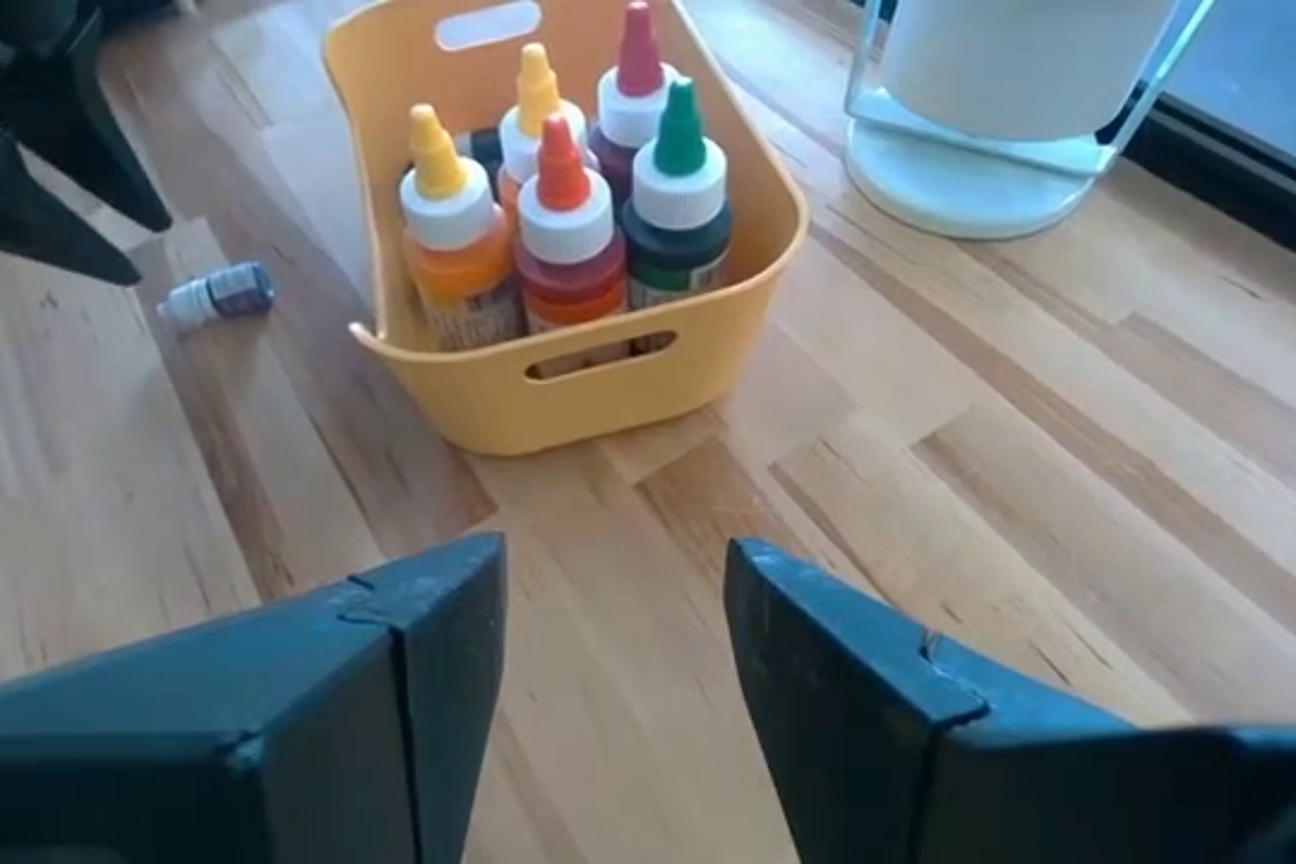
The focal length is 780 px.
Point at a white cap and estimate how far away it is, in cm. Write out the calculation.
Location: (678, 202)
Edges: (634, 184), (726, 184)
Span in the image = 726 - 634 = 92 px
Actual span ≈ 2.6 cm
Distance from the camera = focal length × actual span / span in the image = 780 × 2.6 / 92 = 22.0 cm
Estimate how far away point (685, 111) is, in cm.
21.3
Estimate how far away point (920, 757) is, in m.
0.06
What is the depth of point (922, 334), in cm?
30.6
